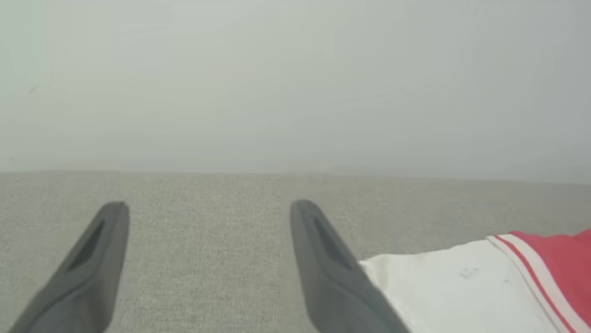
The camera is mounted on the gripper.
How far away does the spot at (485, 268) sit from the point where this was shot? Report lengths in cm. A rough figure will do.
It's about 30 centimetres away.
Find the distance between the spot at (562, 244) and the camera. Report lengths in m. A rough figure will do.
About 0.32 metres from the camera.
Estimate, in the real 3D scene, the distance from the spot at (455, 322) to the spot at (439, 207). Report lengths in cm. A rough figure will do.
My estimate is 15 centimetres.
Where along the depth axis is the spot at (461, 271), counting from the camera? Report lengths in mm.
The spot at (461, 271) sits about 296 millimetres away.
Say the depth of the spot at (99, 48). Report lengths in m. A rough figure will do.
Estimated at 0.51 metres.
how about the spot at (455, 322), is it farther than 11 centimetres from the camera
Yes.
